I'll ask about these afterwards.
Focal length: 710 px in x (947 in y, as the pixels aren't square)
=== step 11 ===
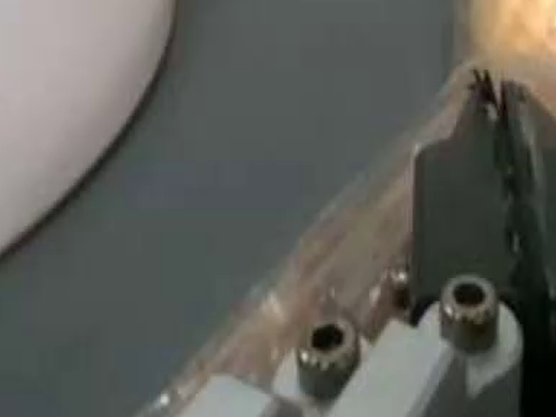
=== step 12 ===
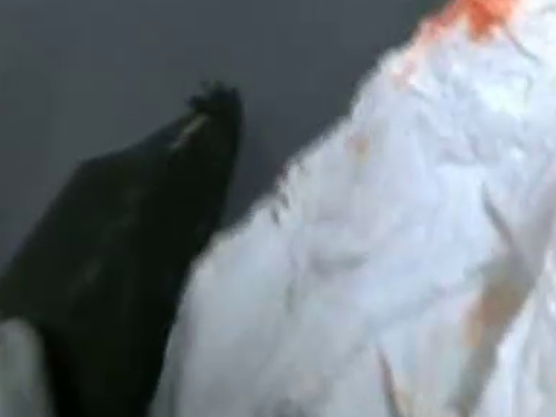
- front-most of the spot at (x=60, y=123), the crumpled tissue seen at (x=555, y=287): The crumpled tissue seen at (x=555, y=287)
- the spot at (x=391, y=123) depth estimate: 100 millimetres
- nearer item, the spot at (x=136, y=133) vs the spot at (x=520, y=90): The spot at (x=520, y=90)
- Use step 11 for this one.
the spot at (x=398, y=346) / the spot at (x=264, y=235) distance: 115 millimetres
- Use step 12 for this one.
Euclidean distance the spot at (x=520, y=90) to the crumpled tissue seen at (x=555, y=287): 25 millimetres
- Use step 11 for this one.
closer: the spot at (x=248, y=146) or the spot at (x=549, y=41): The spot at (x=549, y=41)
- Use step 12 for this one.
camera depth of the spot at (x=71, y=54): 139 millimetres
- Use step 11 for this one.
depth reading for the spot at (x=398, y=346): 82 millimetres
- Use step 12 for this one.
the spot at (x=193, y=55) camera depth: 137 millimetres
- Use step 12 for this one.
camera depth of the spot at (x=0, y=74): 138 millimetres
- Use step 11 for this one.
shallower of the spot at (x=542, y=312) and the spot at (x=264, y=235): The spot at (x=542, y=312)
